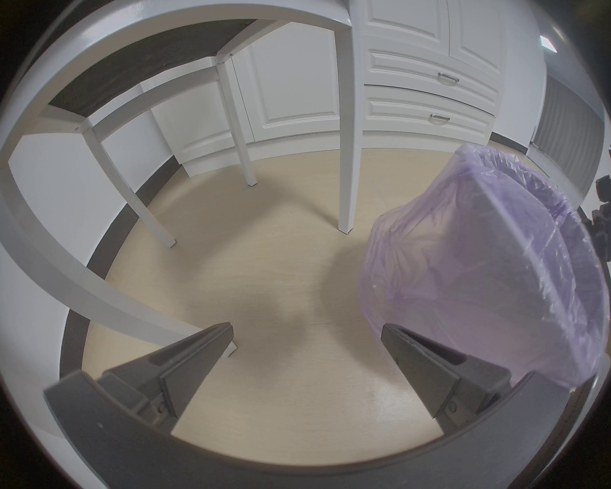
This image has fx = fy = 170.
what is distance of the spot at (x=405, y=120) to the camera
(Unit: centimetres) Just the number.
50.9
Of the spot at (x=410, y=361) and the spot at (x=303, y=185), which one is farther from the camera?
spot at (x=303, y=185)
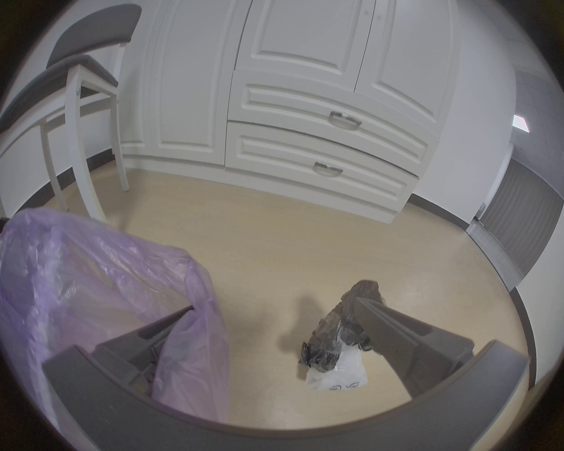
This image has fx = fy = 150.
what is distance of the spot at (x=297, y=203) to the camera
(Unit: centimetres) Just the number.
62.0
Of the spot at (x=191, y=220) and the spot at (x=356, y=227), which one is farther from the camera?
spot at (x=356, y=227)
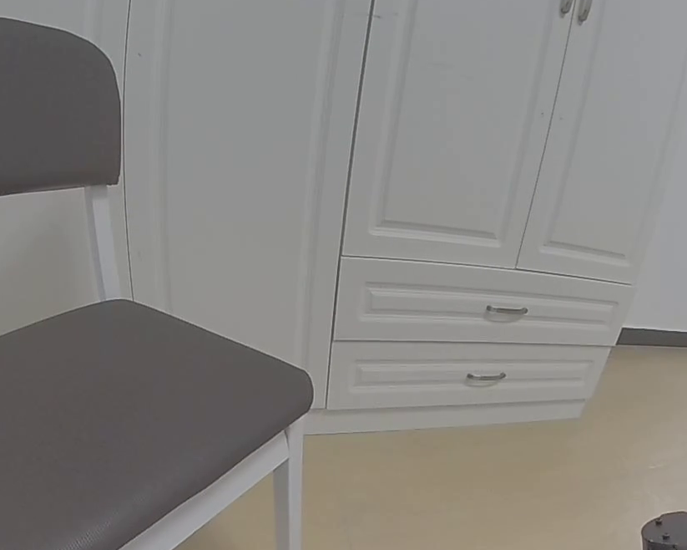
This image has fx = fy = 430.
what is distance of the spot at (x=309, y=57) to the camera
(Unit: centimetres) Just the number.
73.9
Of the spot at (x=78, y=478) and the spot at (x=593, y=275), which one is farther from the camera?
spot at (x=593, y=275)
